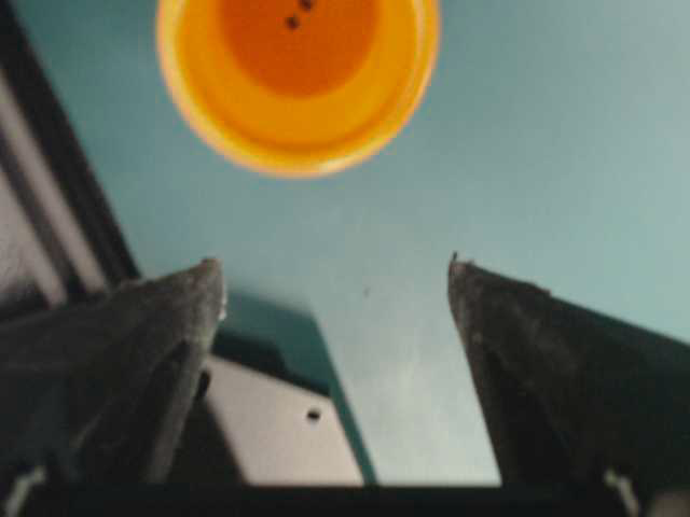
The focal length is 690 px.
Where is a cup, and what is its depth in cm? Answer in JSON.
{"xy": [297, 75], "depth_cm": 20.4}
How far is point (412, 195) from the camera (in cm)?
23.1
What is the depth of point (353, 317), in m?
0.246
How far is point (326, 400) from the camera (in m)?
0.230
